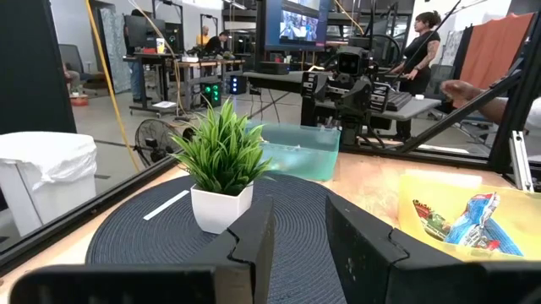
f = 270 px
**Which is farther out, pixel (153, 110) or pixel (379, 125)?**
pixel (153, 110)

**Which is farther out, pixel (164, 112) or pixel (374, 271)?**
pixel (164, 112)

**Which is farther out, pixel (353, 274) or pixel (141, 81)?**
pixel (141, 81)

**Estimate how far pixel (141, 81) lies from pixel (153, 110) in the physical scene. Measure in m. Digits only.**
0.67

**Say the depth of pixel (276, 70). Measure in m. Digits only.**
1.30

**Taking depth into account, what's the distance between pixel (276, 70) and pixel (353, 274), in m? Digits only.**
1.29

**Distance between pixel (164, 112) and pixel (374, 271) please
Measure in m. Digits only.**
4.11

